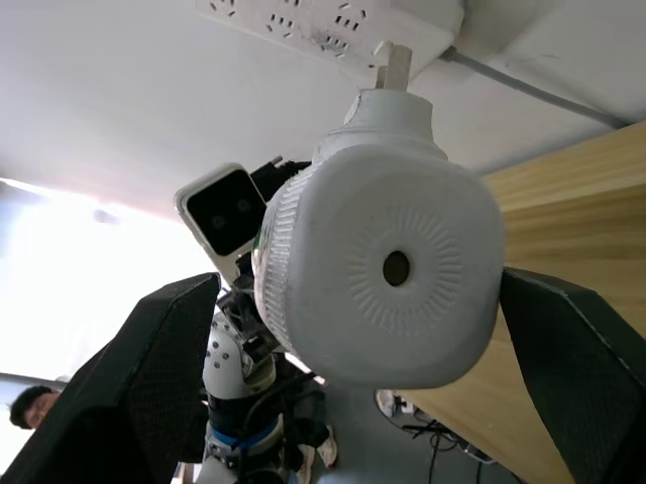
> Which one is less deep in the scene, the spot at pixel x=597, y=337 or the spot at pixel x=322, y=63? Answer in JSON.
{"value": "spot at pixel x=597, y=337"}
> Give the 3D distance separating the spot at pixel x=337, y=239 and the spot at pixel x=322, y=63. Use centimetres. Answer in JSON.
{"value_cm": 31.3}
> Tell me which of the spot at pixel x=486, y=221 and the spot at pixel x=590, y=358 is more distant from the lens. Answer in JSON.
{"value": "spot at pixel x=486, y=221"}
